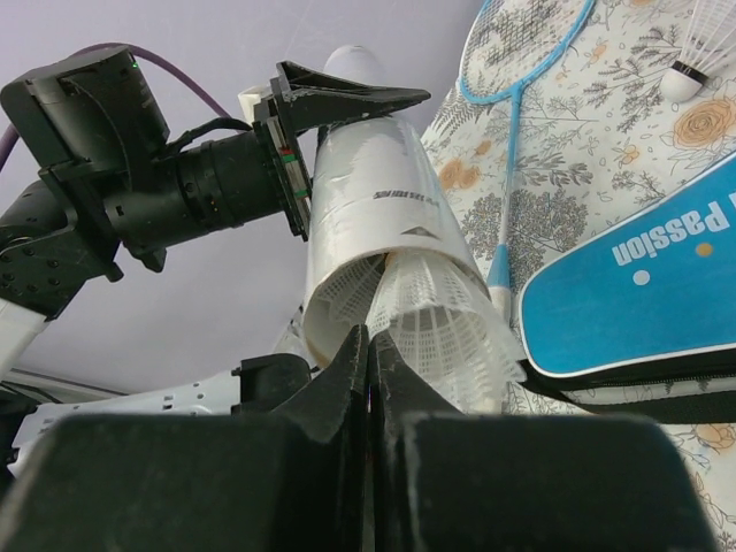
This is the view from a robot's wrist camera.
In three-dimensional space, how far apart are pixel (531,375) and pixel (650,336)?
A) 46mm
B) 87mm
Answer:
B
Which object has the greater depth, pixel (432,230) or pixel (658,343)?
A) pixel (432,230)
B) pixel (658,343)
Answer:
B
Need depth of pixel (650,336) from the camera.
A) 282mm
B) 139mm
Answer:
A
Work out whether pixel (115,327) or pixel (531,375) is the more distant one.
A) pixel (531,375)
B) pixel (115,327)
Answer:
B
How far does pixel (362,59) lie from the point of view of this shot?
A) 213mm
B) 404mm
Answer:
B
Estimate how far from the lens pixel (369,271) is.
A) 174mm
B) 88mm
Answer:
A
